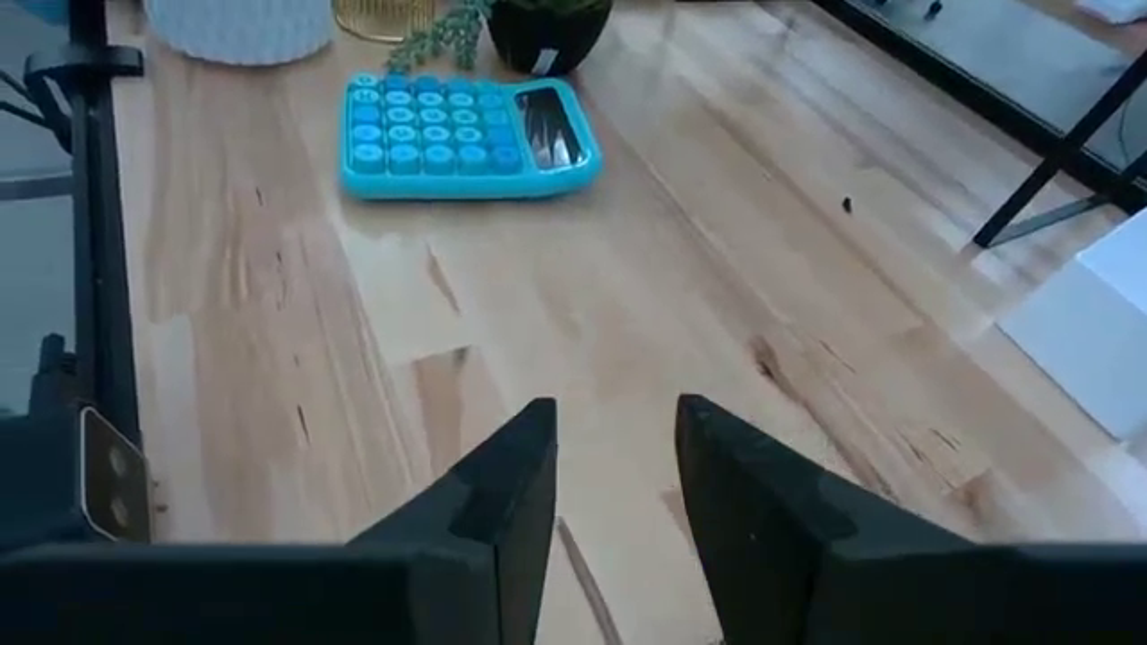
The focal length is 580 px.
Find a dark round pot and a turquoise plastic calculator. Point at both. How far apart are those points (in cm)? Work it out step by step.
Dark round pot: at (543, 38), depth ≈ 42.6 cm
Turquoise plastic calculator: at (448, 137), depth ≈ 34.2 cm
Difference across the image ≈ 11.2 cm
Depth difference = 42.6 − 34.2 = 8.4 cm
Straight-line distance = √(difference across the image² + depth difference²) = √(11.2² + 8.4²) = 14.0 cm
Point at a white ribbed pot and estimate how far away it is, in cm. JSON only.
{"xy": [237, 33], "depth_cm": 37.3}
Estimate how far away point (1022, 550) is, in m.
0.04
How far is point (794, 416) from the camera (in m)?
0.29
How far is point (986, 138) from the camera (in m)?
0.55
